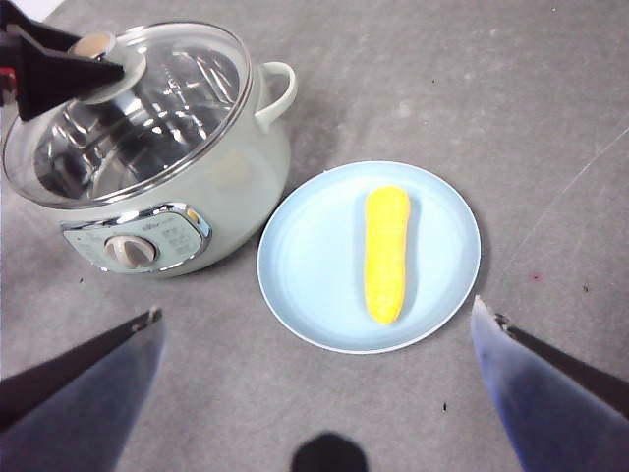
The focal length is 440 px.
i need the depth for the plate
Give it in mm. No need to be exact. 423 mm
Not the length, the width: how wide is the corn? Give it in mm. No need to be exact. 34 mm
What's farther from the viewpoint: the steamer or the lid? the lid
